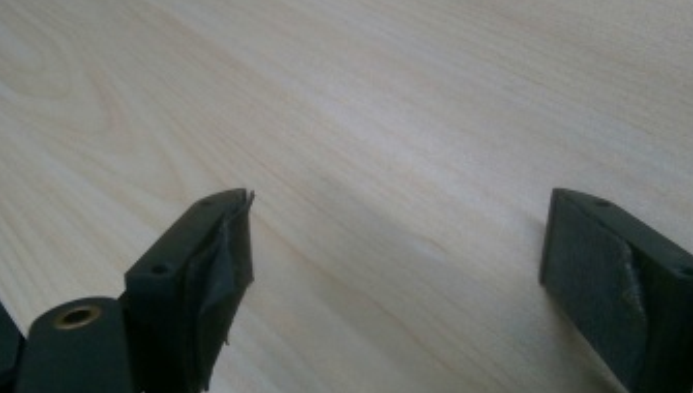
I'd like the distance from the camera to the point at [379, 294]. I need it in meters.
Maybe 0.120 meters.
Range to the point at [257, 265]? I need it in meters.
Approximately 0.133 meters.
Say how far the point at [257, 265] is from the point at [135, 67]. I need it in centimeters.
~10.0 centimeters
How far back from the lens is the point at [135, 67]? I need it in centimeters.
About 17.5 centimeters.
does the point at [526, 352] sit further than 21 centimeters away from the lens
nope
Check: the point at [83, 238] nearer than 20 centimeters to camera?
yep
